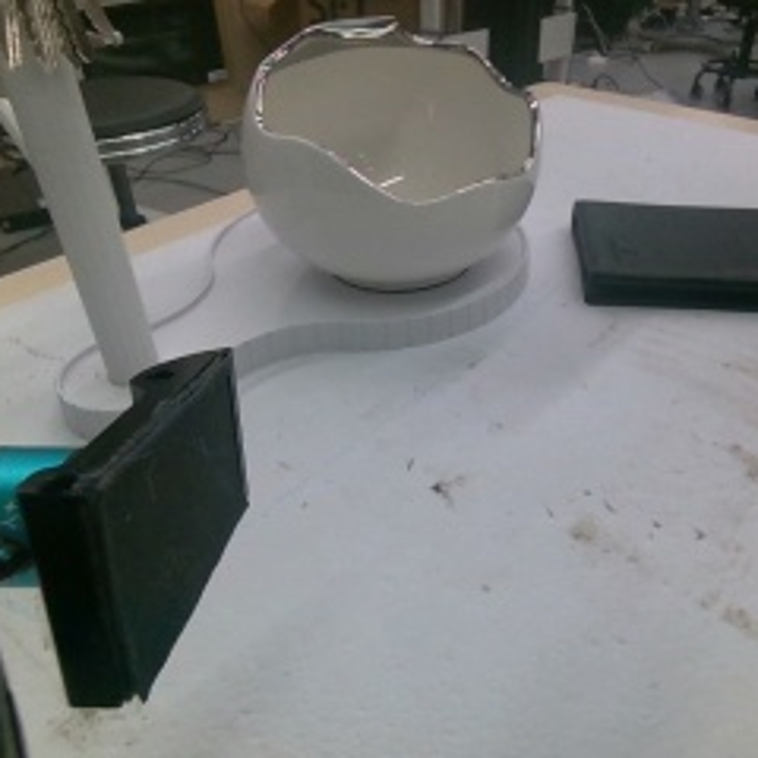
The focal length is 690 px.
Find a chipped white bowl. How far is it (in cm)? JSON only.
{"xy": [390, 127], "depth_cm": 35.5}
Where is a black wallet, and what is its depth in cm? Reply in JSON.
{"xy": [667, 257], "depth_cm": 34.7}
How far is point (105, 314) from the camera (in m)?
0.250
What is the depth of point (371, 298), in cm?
32.0
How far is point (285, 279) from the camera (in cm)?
33.6
